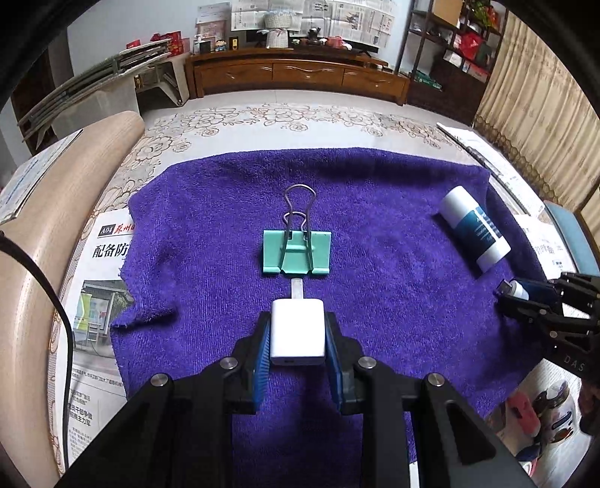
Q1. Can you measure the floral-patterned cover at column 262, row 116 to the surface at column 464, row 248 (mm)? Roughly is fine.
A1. 300mm.

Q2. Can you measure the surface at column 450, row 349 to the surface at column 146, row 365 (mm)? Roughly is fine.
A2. 178mm.

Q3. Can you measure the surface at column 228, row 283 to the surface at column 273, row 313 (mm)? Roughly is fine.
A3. 47mm.

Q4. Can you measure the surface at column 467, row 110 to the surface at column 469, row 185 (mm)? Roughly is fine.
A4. 2676mm.

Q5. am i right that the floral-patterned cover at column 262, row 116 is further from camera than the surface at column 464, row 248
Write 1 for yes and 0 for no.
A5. 1

